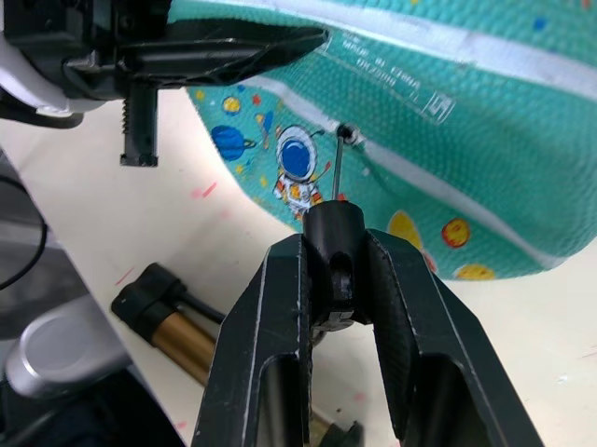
Question: Tell me the distance from the viewpoint to the spot at pixel 202,116. Report lengths in m. Answer in JSON.
Answer: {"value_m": 0.171}

Question: How far away from the viewer does the spot at pixel 360,31 sit? Report lengths in m. Answer in JSON.
Answer: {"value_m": 0.100}

Question: Who's closer to the camera, the spot at pixel 332,426 or the spot at pixel 265,36? Answer in JSON.
Answer: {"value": "spot at pixel 265,36"}

Question: Which of the spot at pixel 256,307 or the spot at pixel 414,46 is the shorter distance from the camera? Answer in JSON.
Answer: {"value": "spot at pixel 256,307"}

Question: What's the camera depth reading for the spot at pixel 313,319? Report lengths in m. Answer in JSON.
Answer: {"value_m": 0.091}

Question: Tell me the distance between the spot at pixel 332,426 and the spot at pixel 202,116. Report lengths in m. Answer in JSON.
Answer: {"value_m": 0.188}

